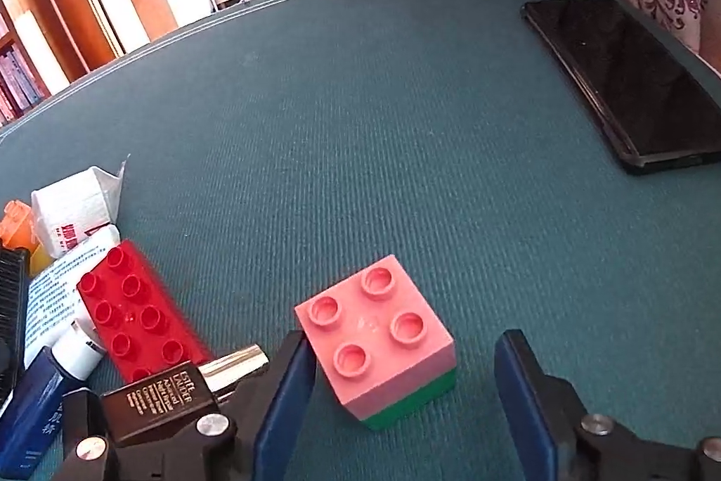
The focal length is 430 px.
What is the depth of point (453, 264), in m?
0.161
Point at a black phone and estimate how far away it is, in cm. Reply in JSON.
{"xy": [659, 119], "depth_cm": 17.9}
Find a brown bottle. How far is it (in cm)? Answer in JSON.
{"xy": [156, 406], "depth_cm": 10.6}
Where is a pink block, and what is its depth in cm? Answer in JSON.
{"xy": [378, 342], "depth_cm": 10.9}
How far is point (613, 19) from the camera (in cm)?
23.9
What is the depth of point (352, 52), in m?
0.268
